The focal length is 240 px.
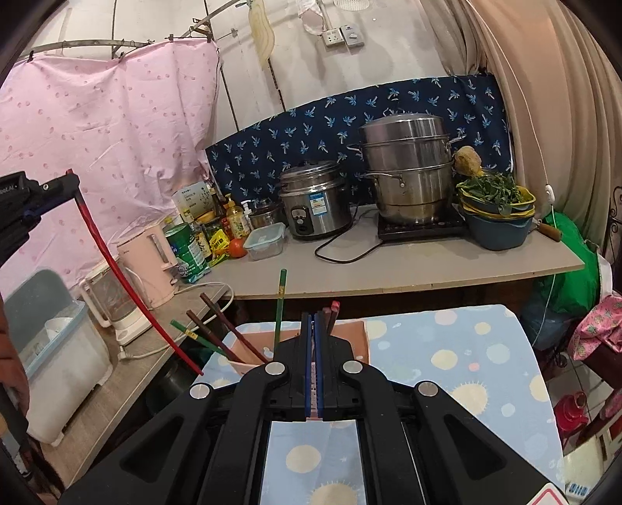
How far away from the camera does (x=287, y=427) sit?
0.316 m

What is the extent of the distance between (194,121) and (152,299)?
2.911 feet

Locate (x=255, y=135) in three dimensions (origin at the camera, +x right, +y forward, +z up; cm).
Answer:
(-27.3, 101.1, 59.7)

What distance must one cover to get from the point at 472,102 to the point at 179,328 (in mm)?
1126

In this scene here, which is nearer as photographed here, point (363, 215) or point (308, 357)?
point (308, 357)

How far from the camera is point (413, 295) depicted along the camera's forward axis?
55.1 centimetres

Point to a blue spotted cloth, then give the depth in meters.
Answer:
(447, 369), 0.324 meters

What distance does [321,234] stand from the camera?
85.0cm

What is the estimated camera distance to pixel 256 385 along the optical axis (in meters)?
0.067

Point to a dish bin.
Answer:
(58,349)

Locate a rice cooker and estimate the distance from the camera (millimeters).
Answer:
[314, 202], 800 millimeters

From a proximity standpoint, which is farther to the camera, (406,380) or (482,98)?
(482,98)

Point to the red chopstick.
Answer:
[128,284]

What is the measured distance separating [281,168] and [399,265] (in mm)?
758

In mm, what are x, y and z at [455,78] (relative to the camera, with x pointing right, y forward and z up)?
(580, 636, 744)

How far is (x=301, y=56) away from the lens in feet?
2.783

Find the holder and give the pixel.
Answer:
(249, 362)

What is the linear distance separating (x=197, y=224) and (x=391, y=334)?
89.0cm

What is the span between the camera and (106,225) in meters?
0.622

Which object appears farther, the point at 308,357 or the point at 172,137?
the point at 172,137

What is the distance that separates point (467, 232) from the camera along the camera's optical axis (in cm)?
63.9

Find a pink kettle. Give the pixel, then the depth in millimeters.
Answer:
[149,252], 641 millimeters

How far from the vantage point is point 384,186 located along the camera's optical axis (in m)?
0.654
